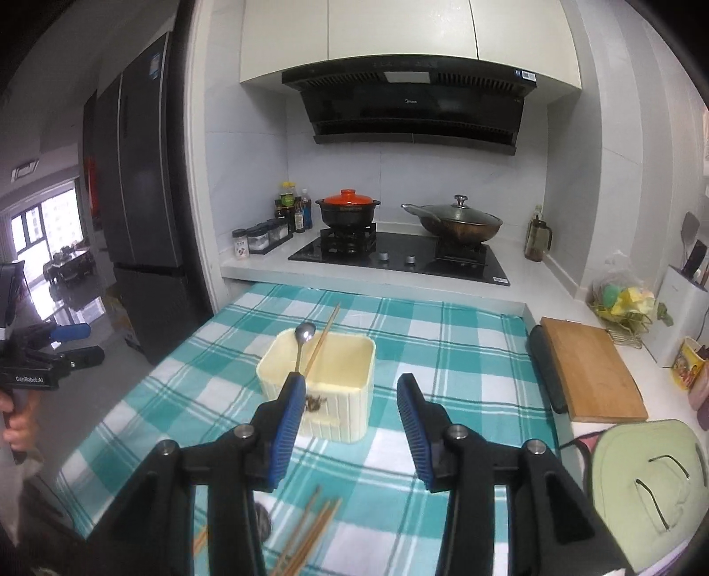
From the camera's viewpoint, the farther of point [230, 371] and point [211, 169] is point [211, 169].
From the camera's viewpoint, the farther of point [557, 314] and point [349, 424] is point [557, 314].
From the camera's viewpoint, the farther of point [282, 309] and point [353, 219] is point [353, 219].
From the viewpoint of this photo, point [259, 346] is 599mm away.
The estimated distance from point [211, 169] to point [557, 314] is 1161mm.
The direct distance between point [259, 346] and point [282, 309] works out to 162mm.
